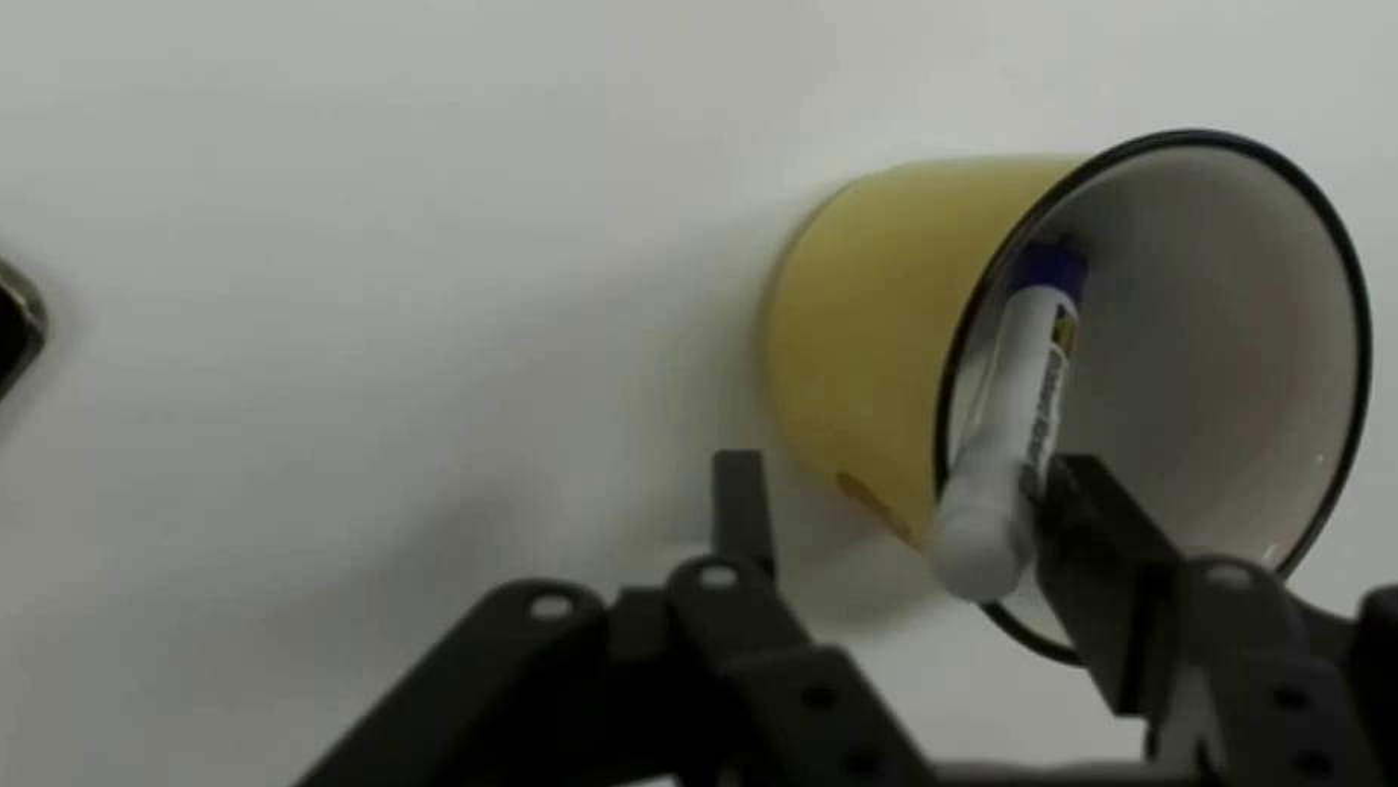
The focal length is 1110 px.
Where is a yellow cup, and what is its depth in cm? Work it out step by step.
Location: (1219, 382)
Opposite edges: (769, 315), (1370, 361)
Size in the image = sqrt((1370 - 769)^2 + (361 - 315)^2) = 603 px
Real size ≈ 11.8 cm
Distance from the camera = focal length * real size / size in the image = 1110 * 11.8 / 603 = 21.7 cm
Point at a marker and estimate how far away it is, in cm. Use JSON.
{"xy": [982, 521], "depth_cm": 16.5}
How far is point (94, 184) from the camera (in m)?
0.198
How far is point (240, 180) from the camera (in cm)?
20.7
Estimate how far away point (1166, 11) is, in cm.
28.7
